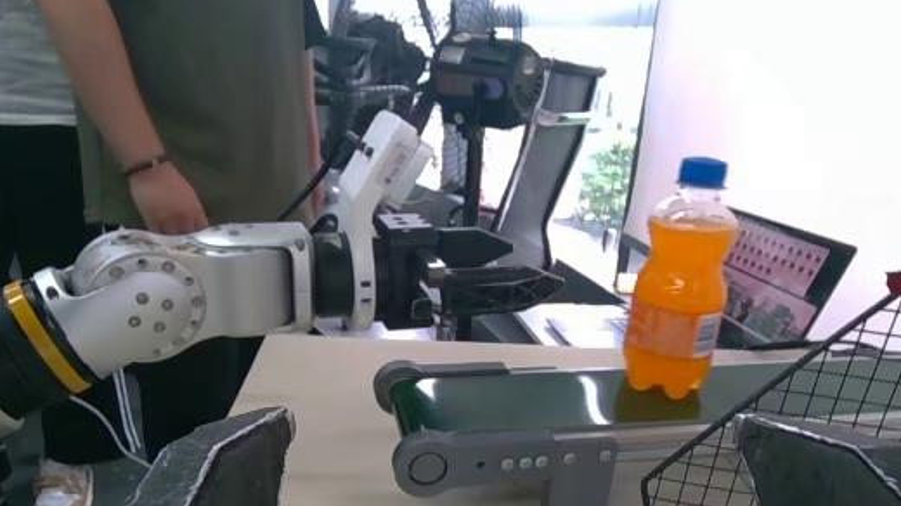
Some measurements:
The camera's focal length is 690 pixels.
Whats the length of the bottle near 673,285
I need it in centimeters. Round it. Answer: 16 centimeters
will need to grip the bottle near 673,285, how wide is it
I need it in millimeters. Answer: 57 millimeters
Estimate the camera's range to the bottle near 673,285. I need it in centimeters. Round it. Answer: 44 centimeters
